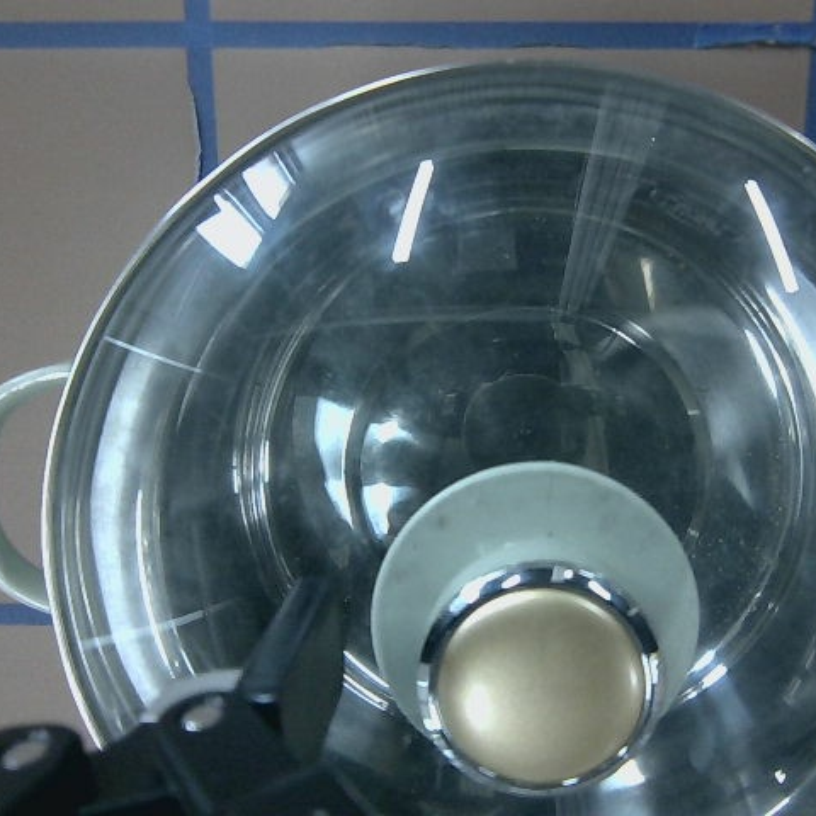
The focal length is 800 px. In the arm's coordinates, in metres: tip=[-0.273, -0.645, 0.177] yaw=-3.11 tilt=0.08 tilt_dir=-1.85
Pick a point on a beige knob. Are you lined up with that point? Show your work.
Beige knob: at (543, 679)
Going straight down, the gripper lands at: (577, 598)
Offset right in the picture ≈ -0.007 m
Offset up in the picture ≈ -0.007 m
Picture right, in the arm's axes = (cos(yaw), sin(yaw)) = (cos(-3.11), sin(-3.11)) = (-1.000, -0.032)
Picture up, in the arm's axes = (-sin(yaw), cos(yaw)) = (0.032, -1.000)
Move = offset right · picture right + offset up · picture up = -0.007 · (-1.000, -0.032) + (-0.007) · (0.032, -1.000) = (0.007, 0.007) m
New position = tip + move = (-0.273, -0.645) + (0.007, 0.007) = (-0.266, -0.638) m
Length of the move = √(0.007² + 0.007²) = 0.010 m
Lined up (within 0.02 m)? 0.010 < 0.02, so yes
